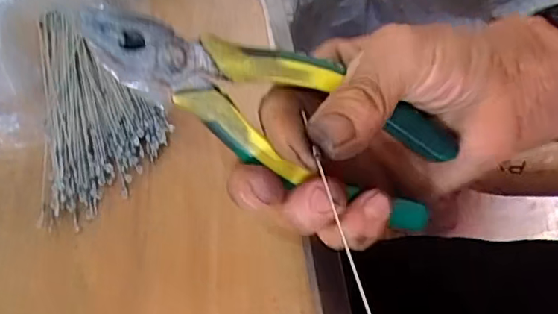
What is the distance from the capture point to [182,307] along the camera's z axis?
0.252 meters

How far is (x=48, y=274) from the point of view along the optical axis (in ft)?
0.847

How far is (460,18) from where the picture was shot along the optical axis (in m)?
0.705

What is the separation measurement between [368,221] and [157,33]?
110mm

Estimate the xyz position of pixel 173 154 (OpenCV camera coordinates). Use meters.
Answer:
(-0.058, -0.001, 0.304)

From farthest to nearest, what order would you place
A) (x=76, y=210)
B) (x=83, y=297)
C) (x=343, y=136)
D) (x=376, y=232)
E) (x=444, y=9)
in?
(x=444, y=9) → (x=76, y=210) → (x=83, y=297) → (x=376, y=232) → (x=343, y=136)

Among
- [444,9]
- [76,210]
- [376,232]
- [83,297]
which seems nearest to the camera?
[376,232]

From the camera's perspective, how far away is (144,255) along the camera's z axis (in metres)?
0.267

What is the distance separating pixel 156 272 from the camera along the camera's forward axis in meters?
0.262

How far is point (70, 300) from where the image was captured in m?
0.251

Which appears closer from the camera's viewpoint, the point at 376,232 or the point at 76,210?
the point at 376,232

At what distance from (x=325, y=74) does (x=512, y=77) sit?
82 millimetres

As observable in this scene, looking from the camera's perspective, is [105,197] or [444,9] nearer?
[105,197]

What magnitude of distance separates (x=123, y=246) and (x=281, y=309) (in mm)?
83

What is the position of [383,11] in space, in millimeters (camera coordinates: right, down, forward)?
(132, -185, 709)

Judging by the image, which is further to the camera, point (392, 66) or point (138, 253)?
point (138, 253)

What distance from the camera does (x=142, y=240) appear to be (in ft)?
0.891

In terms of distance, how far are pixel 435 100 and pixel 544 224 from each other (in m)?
0.497

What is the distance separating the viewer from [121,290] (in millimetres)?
255

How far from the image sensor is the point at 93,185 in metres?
0.286

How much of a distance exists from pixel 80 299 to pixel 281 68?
5.46 inches

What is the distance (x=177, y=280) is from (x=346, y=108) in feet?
0.393

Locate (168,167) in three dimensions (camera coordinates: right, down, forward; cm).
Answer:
(-6.0, 0.6, 30.0)
